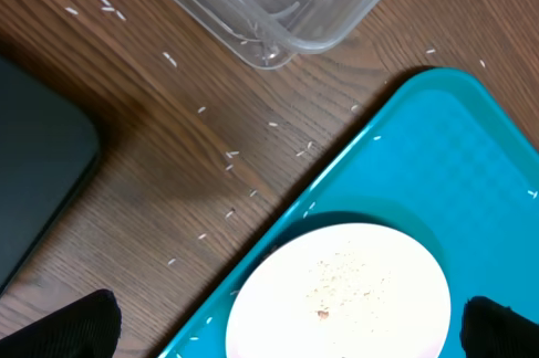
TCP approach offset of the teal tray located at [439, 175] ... 197 mm.
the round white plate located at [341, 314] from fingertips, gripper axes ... Right by 41 mm; down by 158 mm; forward by 150 mm.
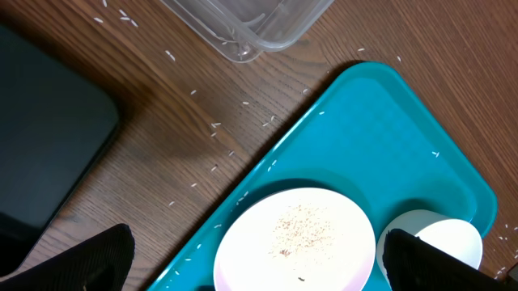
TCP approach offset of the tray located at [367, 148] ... 195 mm.
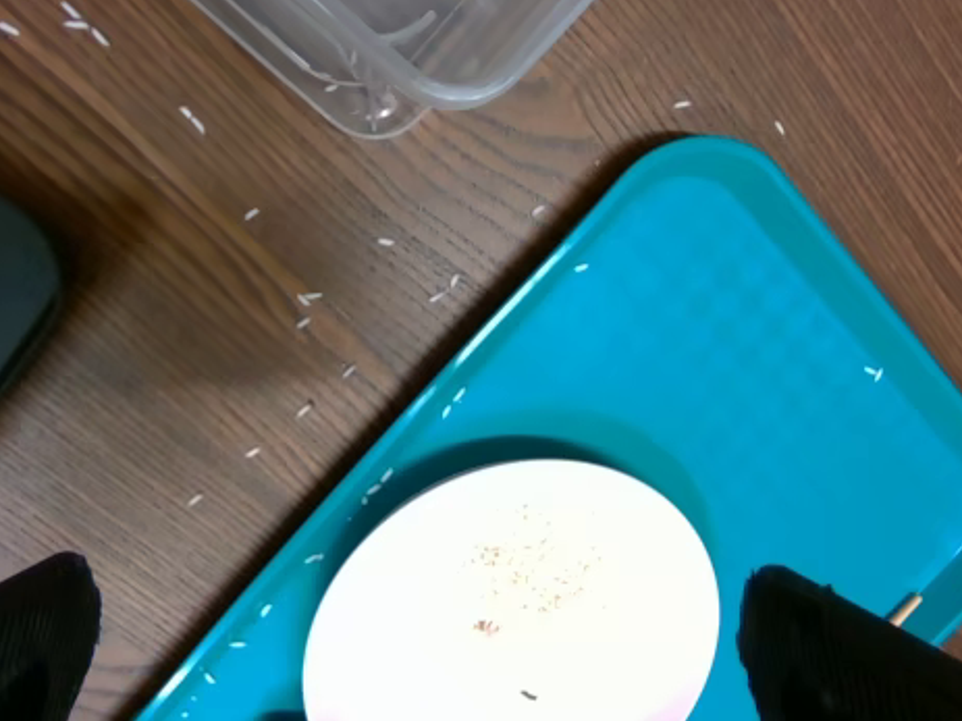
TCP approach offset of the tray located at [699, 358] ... 195 mm.
